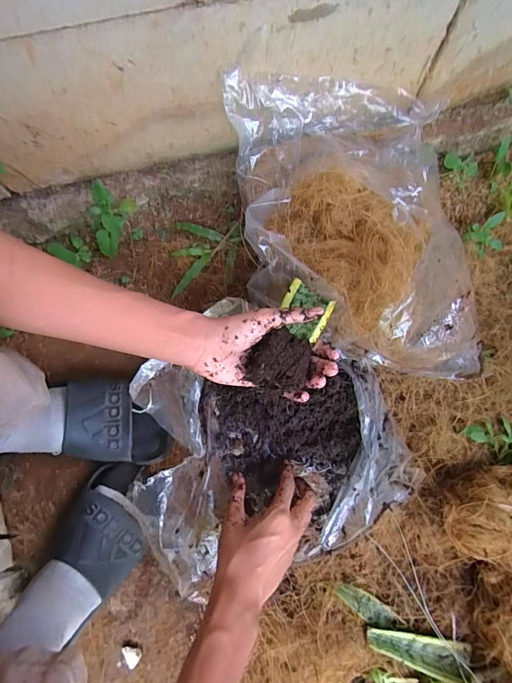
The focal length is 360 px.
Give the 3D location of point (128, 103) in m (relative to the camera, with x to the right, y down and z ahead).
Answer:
(-0.152, -0.282, 0.425)

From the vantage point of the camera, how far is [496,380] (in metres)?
0.496

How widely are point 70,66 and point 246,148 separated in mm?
205

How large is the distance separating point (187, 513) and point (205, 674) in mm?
167

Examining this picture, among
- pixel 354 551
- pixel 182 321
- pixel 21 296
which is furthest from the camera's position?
pixel 354 551

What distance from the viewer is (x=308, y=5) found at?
0.358 meters

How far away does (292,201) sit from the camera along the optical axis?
1.448 ft

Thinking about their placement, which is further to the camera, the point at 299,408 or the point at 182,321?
the point at 299,408

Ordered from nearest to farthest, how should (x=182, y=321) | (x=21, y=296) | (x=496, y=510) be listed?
(x=21, y=296) → (x=182, y=321) → (x=496, y=510)

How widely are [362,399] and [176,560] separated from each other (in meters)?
0.301

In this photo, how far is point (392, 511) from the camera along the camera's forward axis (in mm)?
478

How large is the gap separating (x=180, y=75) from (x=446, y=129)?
1.305 ft

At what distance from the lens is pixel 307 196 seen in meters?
0.429

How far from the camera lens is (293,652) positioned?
44.3 centimetres

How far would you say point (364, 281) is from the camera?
1.340 feet

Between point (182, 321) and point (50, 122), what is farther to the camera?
point (50, 122)

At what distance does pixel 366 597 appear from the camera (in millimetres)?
451

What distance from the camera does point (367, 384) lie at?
48.8 cm

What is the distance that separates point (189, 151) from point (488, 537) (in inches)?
24.46

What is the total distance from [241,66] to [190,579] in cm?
61.0

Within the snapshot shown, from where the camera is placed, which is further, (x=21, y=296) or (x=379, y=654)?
(x=379, y=654)

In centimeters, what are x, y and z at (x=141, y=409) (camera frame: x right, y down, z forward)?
(-15.5, 9.2, 48.5)

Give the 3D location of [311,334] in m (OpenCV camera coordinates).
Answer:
(0.064, -0.009, 0.411)
